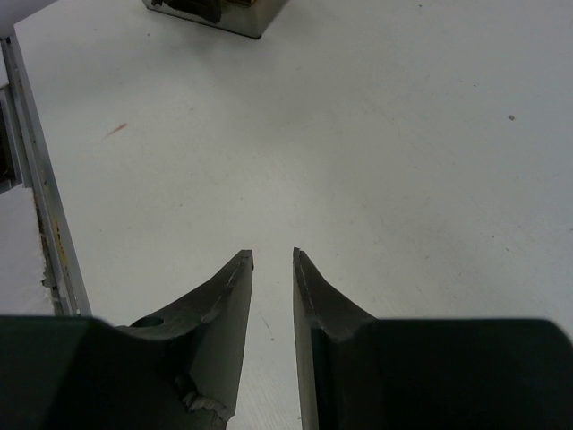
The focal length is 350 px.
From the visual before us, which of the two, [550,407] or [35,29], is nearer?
[550,407]

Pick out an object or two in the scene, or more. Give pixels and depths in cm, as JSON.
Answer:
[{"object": "metal rail", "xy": [40, 179], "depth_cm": 47.4}]

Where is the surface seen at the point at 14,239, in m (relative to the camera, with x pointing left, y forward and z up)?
(0.338, 0.430, -0.024)

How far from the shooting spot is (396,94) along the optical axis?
0.404 meters

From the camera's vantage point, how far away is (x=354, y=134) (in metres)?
0.392

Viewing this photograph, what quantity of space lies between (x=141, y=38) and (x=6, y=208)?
1.057ft

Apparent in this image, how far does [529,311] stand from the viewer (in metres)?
0.283

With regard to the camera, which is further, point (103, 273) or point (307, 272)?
point (103, 273)

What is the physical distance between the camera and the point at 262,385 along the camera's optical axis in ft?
0.989

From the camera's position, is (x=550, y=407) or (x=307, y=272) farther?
(x=307, y=272)

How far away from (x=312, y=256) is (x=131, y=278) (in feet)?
0.642

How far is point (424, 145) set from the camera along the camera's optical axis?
0.368 meters

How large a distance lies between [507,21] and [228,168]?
37.5 centimetres

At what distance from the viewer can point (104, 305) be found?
36.7cm

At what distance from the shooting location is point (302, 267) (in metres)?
0.124

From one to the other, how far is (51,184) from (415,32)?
0.514m

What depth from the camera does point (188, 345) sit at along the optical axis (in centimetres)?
6.0

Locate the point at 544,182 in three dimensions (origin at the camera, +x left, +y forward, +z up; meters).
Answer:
(-0.242, 0.325, 0.036)
